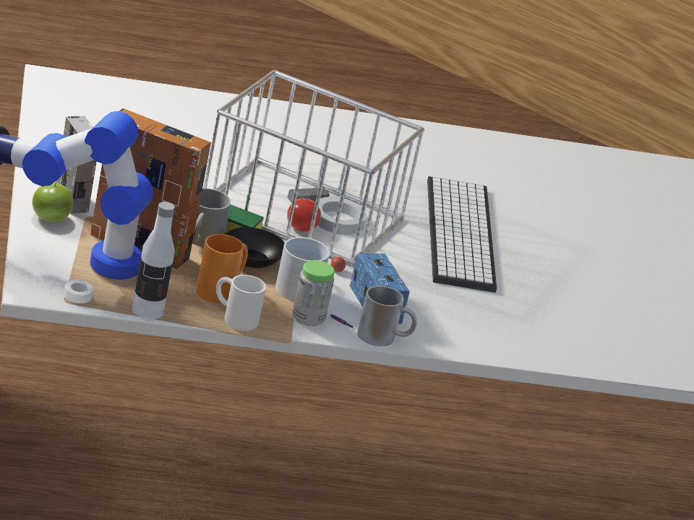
Q: I'd like the distance from the camera to the keyboard at (x=460, y=235). Measure in metres.
A: 5.29 meters
Q: camera to the point at (x=160, y=310) distance pls
Measure in metres.
A: 4.81 meters
Q: How far is the ball at (x=338, y=263) from where the picture was taken, in metres?
A: 5.07 meters
Q: camera to the point at (x=146, y=341) longer than camera to the mug at (x=243, y=301)?
A: Yes
